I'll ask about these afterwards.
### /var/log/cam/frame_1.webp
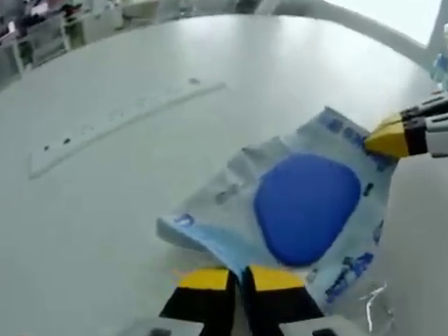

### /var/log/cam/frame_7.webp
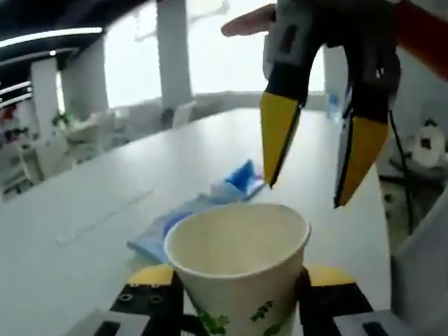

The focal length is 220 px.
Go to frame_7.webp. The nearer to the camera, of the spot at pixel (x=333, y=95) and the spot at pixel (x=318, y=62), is the spot at pixel (x=333, y=95).
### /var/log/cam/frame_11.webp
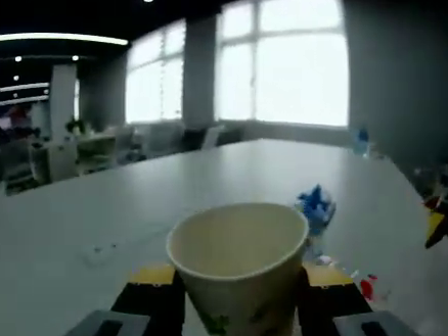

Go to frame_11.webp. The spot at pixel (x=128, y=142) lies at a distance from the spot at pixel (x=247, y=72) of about 176 cm.
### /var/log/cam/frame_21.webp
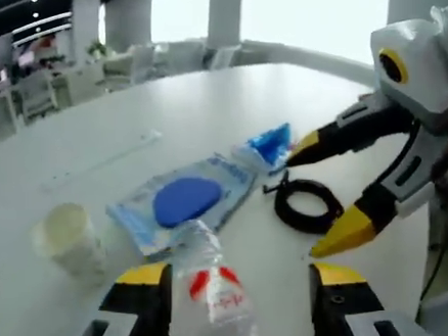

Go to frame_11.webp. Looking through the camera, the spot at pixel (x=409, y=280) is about 20 cm away.
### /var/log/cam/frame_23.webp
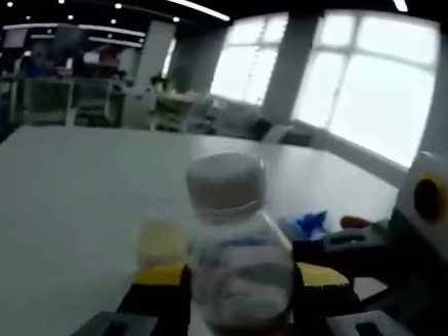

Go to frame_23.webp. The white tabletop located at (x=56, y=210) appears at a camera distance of 32 cm.
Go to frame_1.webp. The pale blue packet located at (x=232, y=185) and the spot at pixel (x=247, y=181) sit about 1 cm from each other.
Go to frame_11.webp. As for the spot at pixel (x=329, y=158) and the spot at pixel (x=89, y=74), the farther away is the spot at pixel (x=89, y=74).
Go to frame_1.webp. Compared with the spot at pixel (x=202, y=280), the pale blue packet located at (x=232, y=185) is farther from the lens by 6 cm.
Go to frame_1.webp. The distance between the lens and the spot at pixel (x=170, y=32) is 55 cm.
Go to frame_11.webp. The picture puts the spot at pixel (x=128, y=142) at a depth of 257 cm.
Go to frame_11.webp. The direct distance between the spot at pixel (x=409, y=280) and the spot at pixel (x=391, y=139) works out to 217 cm.
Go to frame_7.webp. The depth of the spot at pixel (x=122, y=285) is 27 cm.
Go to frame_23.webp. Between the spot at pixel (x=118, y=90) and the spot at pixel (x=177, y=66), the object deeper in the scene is the spot at pixel (x=177, y=66).
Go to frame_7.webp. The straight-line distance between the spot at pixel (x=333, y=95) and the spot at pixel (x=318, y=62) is 85 cm.
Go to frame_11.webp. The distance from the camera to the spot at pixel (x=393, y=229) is 35 cm.
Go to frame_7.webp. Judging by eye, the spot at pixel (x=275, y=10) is 13 cm from the camera.
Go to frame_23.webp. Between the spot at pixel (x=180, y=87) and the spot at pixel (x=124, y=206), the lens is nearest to the spot at pixel (x=124, y=206).
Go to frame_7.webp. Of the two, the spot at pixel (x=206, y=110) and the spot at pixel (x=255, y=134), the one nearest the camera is the spot at pixel (x=255, y=134).
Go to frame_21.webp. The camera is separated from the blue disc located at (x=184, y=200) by 30 cm.
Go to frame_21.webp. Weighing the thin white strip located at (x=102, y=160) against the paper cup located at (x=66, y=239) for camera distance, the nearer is the paper cup.
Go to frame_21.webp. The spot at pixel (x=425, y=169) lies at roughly 9 cm from the camera.
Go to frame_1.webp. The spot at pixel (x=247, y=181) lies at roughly 16 cm from the camera.
